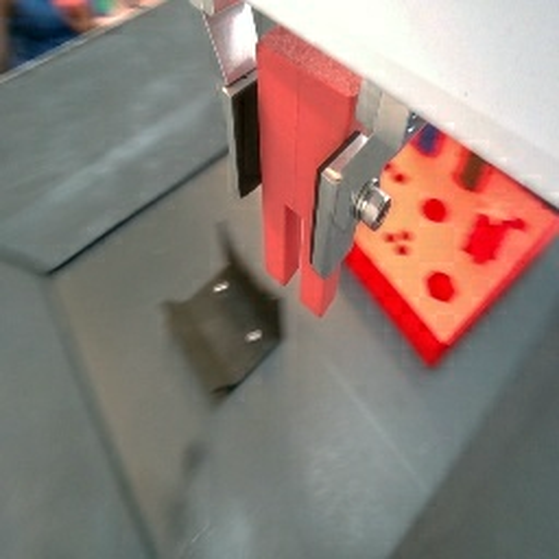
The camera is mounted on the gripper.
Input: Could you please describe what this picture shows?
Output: A gripper holds a red, two-pronged piece above a grey surface, with a dark curved bracket-like object and a bright red board with holes nearby.
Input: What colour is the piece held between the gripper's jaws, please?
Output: Red.
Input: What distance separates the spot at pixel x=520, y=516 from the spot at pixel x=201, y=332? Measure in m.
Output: About 0.355 meters
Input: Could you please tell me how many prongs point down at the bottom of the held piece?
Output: There are two prongs.
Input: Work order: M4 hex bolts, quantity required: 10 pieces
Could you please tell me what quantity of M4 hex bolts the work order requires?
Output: The work order requires 10 pieces.
